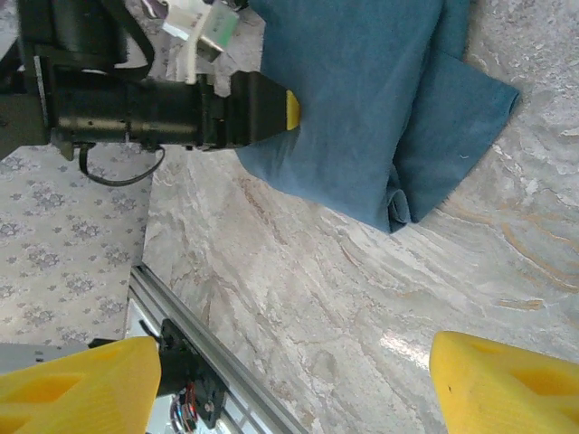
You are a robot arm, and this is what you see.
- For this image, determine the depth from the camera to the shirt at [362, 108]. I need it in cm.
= 26.7
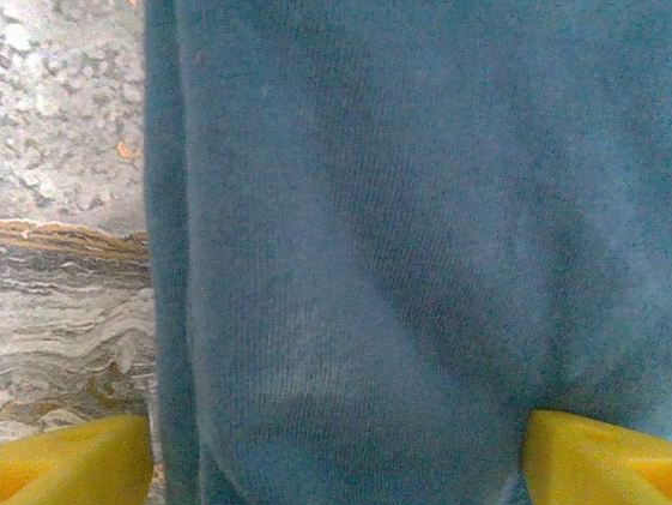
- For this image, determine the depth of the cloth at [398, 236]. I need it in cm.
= 7.7
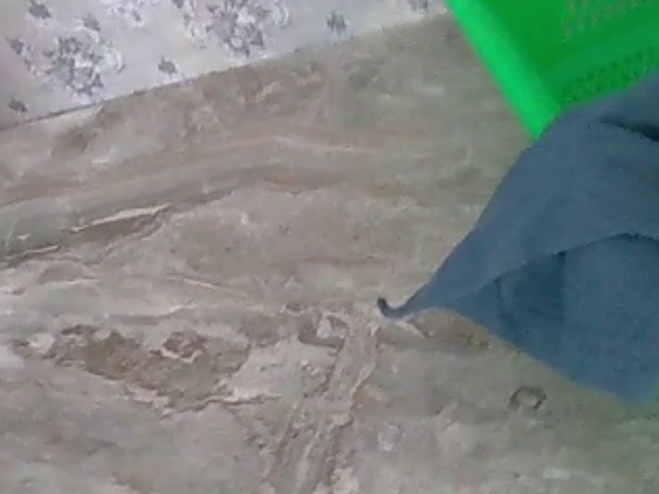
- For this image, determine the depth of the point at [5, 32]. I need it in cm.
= 51.8
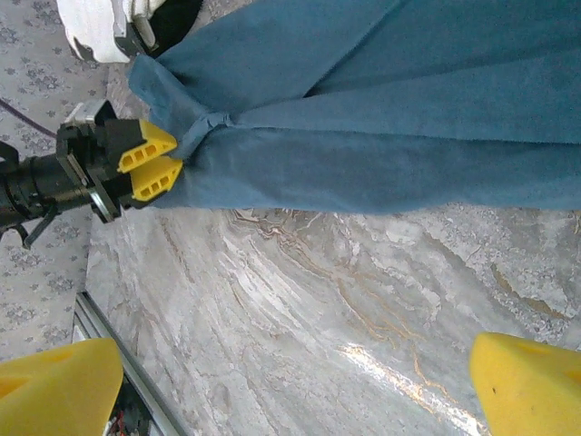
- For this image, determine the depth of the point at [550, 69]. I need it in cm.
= 15.4
